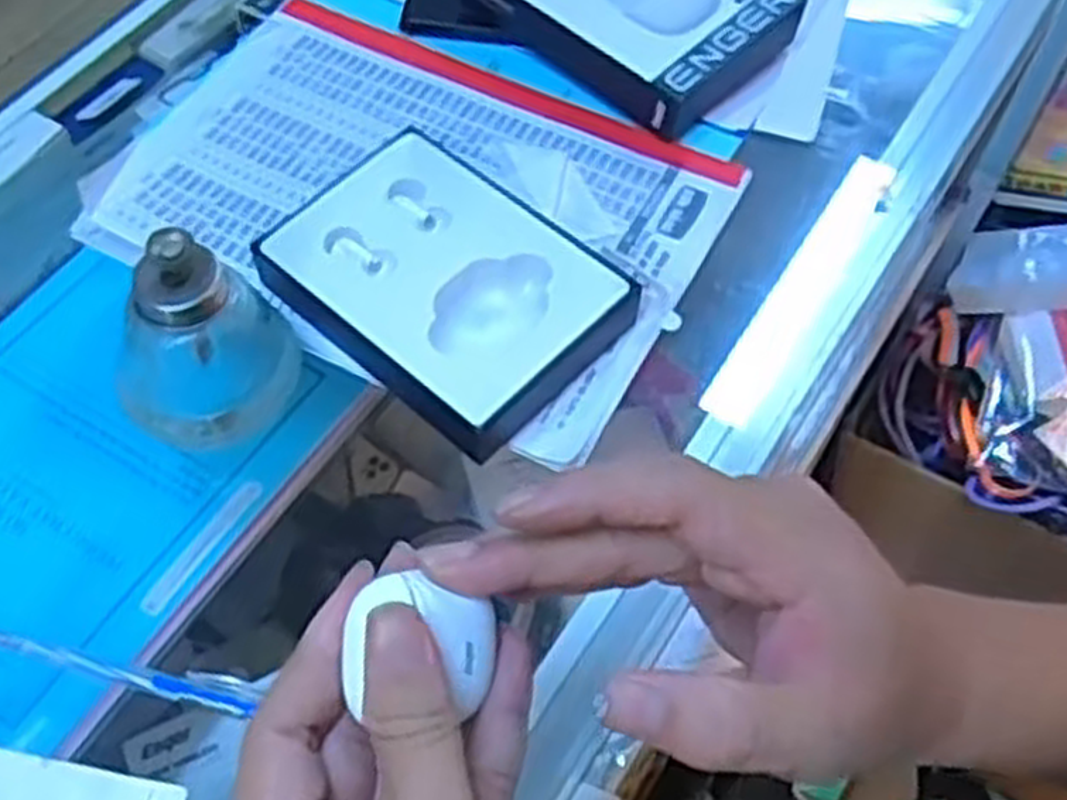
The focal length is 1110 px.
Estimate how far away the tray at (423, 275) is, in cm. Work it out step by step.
Edge pixels: (329, 184), (570, 384)
True size ≈ 15.2 cm
Size in pixels = sqrt((570 - 329)^2 + (384 - 184)^2) = 313 px
Depth = focal length * true size / size in pixels = 1110 * 15.2 / 313 = 53.9 cm
